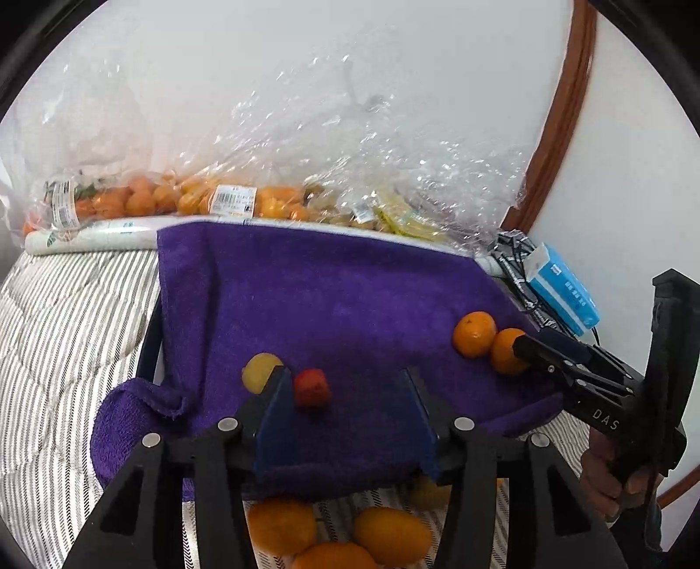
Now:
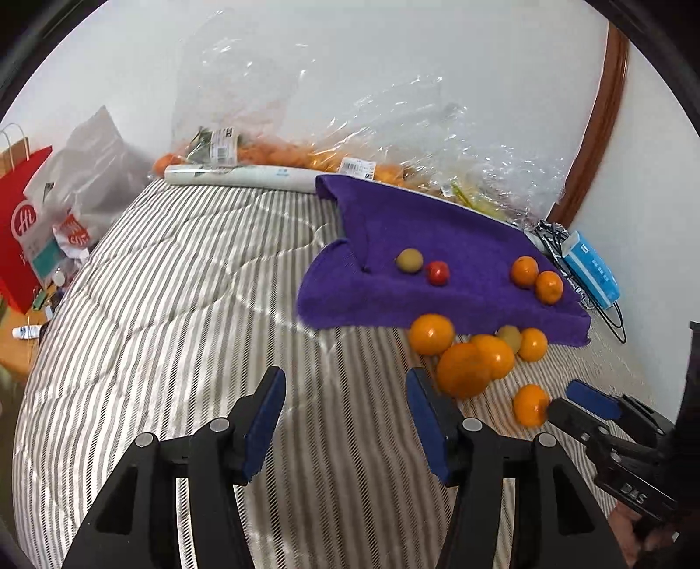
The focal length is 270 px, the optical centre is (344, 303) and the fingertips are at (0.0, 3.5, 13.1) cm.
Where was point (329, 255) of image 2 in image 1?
[111, 410]
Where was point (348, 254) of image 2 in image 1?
[136, 405]
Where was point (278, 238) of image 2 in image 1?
[102, 341]
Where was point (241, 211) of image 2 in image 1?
[81, 294]
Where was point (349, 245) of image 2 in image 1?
[147, 378]
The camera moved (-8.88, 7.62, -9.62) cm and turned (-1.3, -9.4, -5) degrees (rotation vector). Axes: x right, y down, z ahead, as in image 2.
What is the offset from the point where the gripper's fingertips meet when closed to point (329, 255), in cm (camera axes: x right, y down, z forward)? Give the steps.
Match in image 1: (111, 410)
Lens distortion: too large to triangulate
Depth ≈ 19.3 cm
Right of the camera = (x - centre x) * depth / focal length = (329 - 344) * 19.3 / 270 = -1.1 cm
Down from the camera = (y - centre y) * depth / focal length = (255 - 303) * 19.3 / 270 = -3.4 cm
Offset = (right, down, depth) - fingertips = (-1.1, -3.4, 19.3) - (0.0, 3.5, 13.1) = (-1.1, -6.9, 6.2) cm
Between the fingers? no
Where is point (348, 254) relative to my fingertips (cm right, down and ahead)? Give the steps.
Match in image 1: (136, 405)
Lens distortion: too large to triangulate
Depth ≈ 19.8 cm
Right of the camera = (x - centre x) * depth / focal length = (348 - 344) * 19.8 / 270 = 0.3 cm
Down from the camera = (y - centre y) * depth / focal length = (254 - 303) * 19.8 / 270 = -3.6 cm
Offset = (right, down, depth) - fingertips = (0.3, -3.6, 19.8) - (0.0, 3.5, 13.1) = (0.3, -7.1, 6.7) cm
Between the fingers? no
